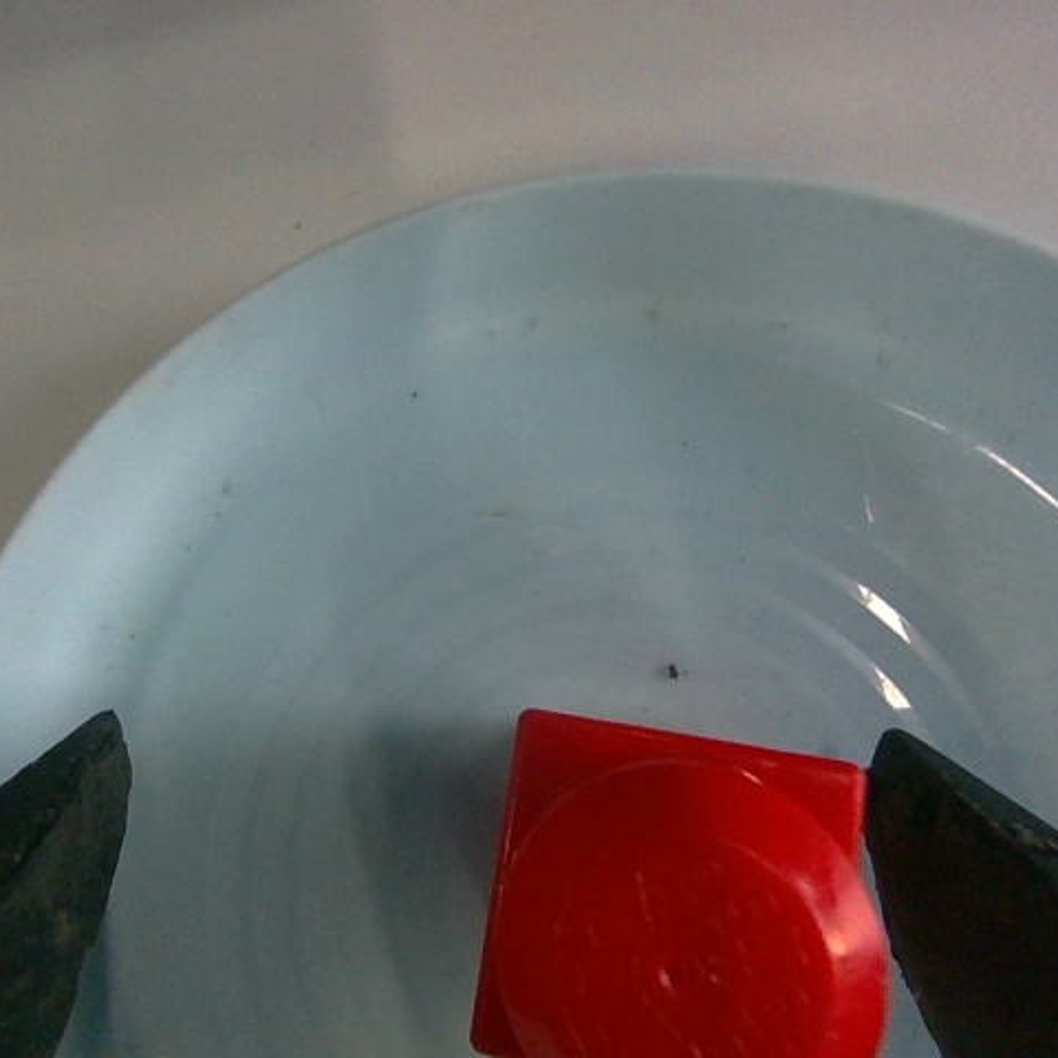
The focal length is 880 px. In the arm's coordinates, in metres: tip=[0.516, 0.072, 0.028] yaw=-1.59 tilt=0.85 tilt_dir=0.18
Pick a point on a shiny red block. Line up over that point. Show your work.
Shiny red block: at (679, 913)
Going straight down, the gripper lands at: (495, 746)
Offset right in the picture ~ 0.018 m
Offset up in the picture ~ -0.016 m
Picture right, in the arm's axes = (cos(yaw), sin(yaw)) = (cos(-1.59), sin(-1.59)) = (-0.019, -1.000)
Picture up, in the arm's axes = (-sin(yaw), cos(yaw)) = (1.000, -0.019)
Move = offset right * picture right + offset up * picture up = 0.018 * (-0.019, -1.000) + (-0.016) * (1.000, -0.019) = (-0.016, -0.018) m
Goal = tip + move = (0.516, 0.072) + (-0.016, -0.018) = (0.500, 0.054) m
Length of the move = sqrt((-0.016)**2 + (-0.018)**2) = 0.024 m
Lined up to begin with (within 0.02 m)? 0.024 >= 0.02, so no
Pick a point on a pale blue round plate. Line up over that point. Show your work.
Pale blue round plate: at (554, 441)
Going straight down, the gripper lands at: (495, 746)
Offset right in the picture ~ 0.006 m
Offset up in the picture ~ 0.045 m
Picture right, in the arm's axes = (cos(yaw), sin(yaw)) = (cos(-1.59), sin(-1.59)) = (-0.019, -1.000)
Picture up, in the arm's axes = (-sin(yaw), cos(yaw)) = (1.000, -0.019)
Move = offset right * picture right + offset up * picture up = 0.006 * (-0.019, -1.000) + 0.045 * (1.000, -0.019) = (0.045, -0.007) m
Goal = tip + move = (0.516, 0.072) + (0.045, -0.007) = (0.561, 0.065) m
Length of the move = sqrt(0.045**2 + (-0.007)**2) = 0.046 m
Lined up to begin with (within 0.02 m)? 0.046 >= 0.02, so no
